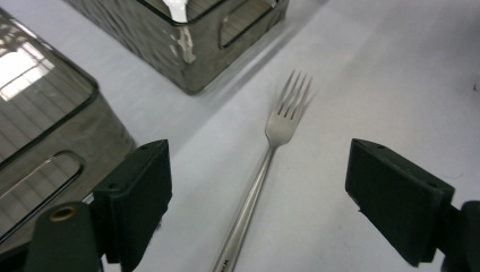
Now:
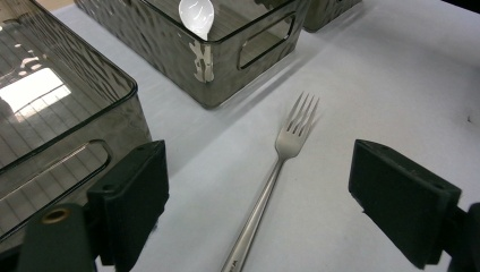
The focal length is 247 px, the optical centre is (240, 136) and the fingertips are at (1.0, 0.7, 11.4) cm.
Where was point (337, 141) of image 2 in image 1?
[333, 122]
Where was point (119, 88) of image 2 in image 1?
[81, 88]
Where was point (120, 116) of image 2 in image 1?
[85, 120]
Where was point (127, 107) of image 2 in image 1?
[91, 109]
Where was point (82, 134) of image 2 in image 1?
[43, 147]
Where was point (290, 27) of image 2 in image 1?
out of view
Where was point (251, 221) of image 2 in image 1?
[242, 216]
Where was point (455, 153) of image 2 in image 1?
[457, 128]
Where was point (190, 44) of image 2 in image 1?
[161, 26]
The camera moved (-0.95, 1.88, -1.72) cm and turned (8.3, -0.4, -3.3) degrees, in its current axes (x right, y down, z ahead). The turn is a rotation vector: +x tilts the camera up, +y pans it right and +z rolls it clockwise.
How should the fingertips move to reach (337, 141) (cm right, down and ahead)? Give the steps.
Same point in image 1: (333, 122)
Lens distortion: small
Without the rotation = (333, 122) rotated by (-8.3, 0.4, 3.3) degrees = (335, 163)
Disparity in y = 163 - 141 = 22 px
Pixels from centre = 163 - 136 = 27 px
Depth = (focal length * move down - pixels from centre * move ahead) / disparity = (247 * 1.88 - 27 * (-1.72)) / 22 = (464.36 - (-46.44)) / 22 = 510.8 / 22 = 23.2 cm
Right of the camera ~ 9.3 cm
Down from the camera ~ 0.4 cm
From the fingertips = (right, down, depth) - fingertips = (9.3, 0.4, 23.2) - (1.0, 0.7, 11.4) = (8.3, -0.3, 11.8) cm
Between the fingers? no
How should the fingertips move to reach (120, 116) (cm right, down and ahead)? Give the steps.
Same point in image 1: (85, 120)
Lens distortion: small
Without the rotation = (85, 120) rotated by (-8.3, 0.4, 3.3) degrees = (88, 147)
Disparity in x = 88 - 120 = -32 px
Pixels from centre = 88 - 240 = -152 px
Depth = (focal length * move right - pixels from centre * move ahead) / disparity = (247 * (-0.95) - (-152) * (-1.72)) / (-32) = (-234.65 - 261.44) / (-32) = -496.09 / (-32) = 15.5 cm
Right of the camera = (x - centre x) * depth / focal length = (120 - 240) * 15.5 / 247 = -7.5 cm
Down from the camera = (y - centre y) * depth / focal length = (116 - 136) * 15.5 / 247 = -1.3 cm
From the fingertips = (right, down, depth) - fingertips = (-7.5, -1.3, 15.5) - (1.0, 0.7, 11.4) = (-8.5, -2.0, 4.1) cm
Between the fingers? no
